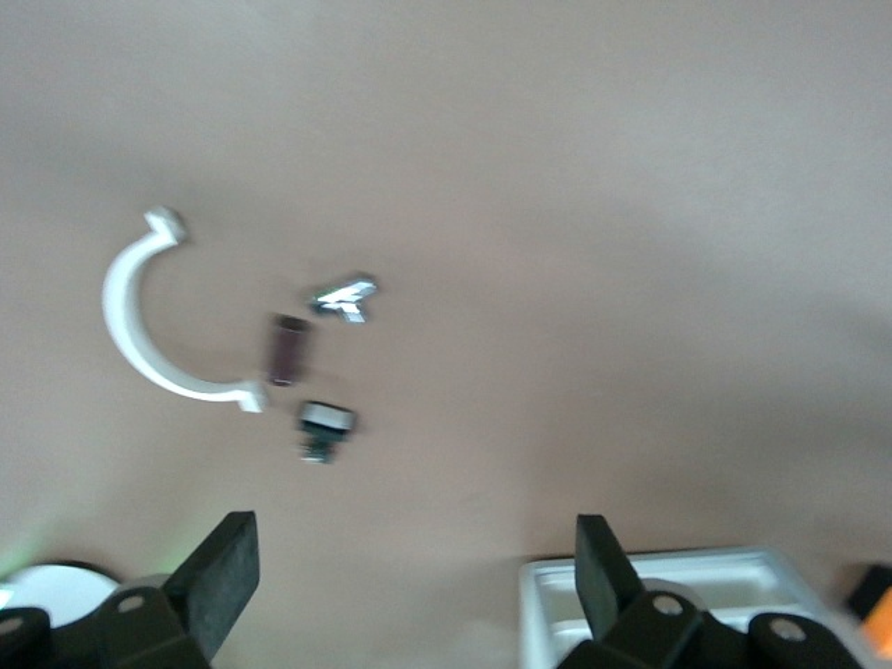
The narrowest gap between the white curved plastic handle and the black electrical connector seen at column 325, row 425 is 34 mm.
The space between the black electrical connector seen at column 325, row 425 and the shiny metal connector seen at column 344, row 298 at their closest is 93 mm.
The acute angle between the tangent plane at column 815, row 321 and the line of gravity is 90 degrees.
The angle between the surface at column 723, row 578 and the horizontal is 27 degrees.
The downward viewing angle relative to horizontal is 68 degrees.
